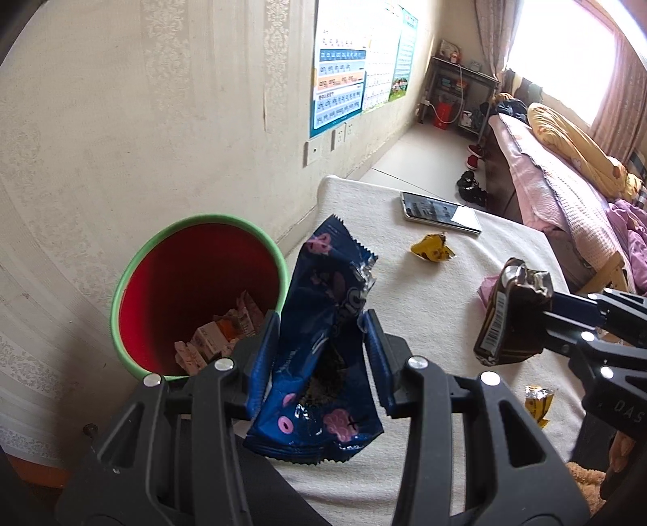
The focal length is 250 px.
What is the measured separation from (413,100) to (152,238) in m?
2.13

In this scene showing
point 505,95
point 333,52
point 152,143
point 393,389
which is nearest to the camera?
point 393,389

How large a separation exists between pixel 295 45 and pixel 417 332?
25.35 inches

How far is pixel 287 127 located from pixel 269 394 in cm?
65.2

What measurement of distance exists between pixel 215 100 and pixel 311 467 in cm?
55.8

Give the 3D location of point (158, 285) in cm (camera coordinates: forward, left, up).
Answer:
(33.6, 26.4, -3.9)

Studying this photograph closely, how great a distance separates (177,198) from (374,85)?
0.99m

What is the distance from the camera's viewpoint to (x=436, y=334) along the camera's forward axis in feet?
0.92

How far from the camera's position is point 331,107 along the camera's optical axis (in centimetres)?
71.7

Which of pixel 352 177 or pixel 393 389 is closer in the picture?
pixel 393 389

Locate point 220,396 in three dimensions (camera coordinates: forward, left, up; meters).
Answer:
(0.063, 0.031, -0.041)

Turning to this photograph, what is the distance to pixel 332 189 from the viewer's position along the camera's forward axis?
0.44 meters

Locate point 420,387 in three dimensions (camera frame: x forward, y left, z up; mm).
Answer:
(68, -31, -40)

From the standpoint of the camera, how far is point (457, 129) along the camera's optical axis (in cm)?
203.8

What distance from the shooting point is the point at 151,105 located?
0.842ft

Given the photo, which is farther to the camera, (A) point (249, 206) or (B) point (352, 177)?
(B) point (352, 177)

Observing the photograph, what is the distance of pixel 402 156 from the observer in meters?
1.52

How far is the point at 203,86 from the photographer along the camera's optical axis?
316mm

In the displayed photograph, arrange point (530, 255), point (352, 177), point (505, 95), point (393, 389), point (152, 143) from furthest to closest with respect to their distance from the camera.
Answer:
point (505, 95) → point (352, 177) → point (530, 255) → point (152, 143) → point (393, 389)

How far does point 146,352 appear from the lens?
0.868 feet

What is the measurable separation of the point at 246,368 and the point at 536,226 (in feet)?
2.53

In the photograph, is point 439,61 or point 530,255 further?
point 439,61

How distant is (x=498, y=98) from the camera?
149.3 cm
